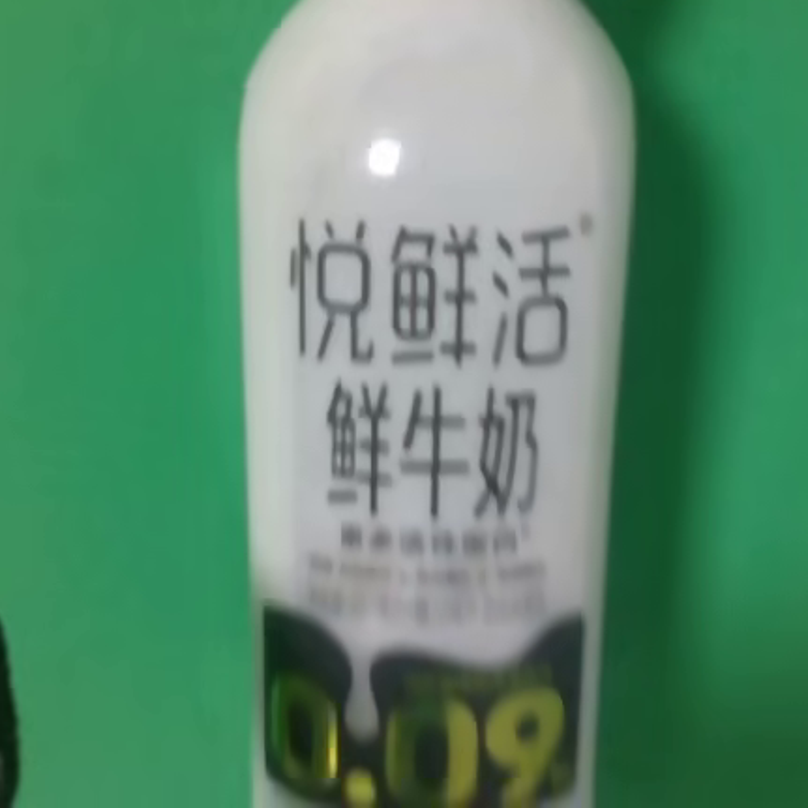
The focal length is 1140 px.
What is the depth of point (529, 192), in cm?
14.8
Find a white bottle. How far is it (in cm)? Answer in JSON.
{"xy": [435, 169], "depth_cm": 14.6}
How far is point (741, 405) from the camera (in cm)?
21.6
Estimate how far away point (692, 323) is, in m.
0.212
